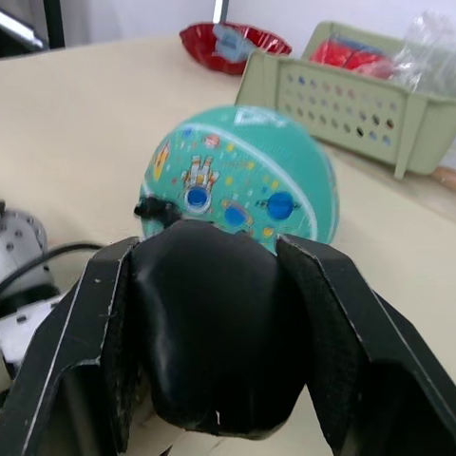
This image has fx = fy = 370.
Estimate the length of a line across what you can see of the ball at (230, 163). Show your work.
Actual span ≈ 15.2 cm
Endpoints: (164, 138), (338, 206)
Span in the image = √((338 - 164)² + (206 - 138)²) = 187 px
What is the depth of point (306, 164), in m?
0.275
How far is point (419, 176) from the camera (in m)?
0.528
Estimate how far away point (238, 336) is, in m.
0.069
